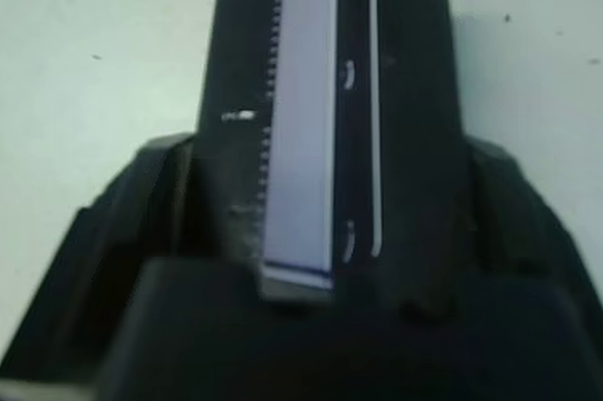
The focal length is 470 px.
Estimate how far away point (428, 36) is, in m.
0.103
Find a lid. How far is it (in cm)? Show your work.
Location: (318, 68)
Edge pixels: (201, 108), (455, 95)
Apparent size = √((455 − 201)² + (108 − 95)²) = 254 px
True size ≈ 5.5 cm
Depth = focal length × true size / apparent size = 470 × 5.5 / 254 = 10.2 cm
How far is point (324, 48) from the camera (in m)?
0.106
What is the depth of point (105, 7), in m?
0.192
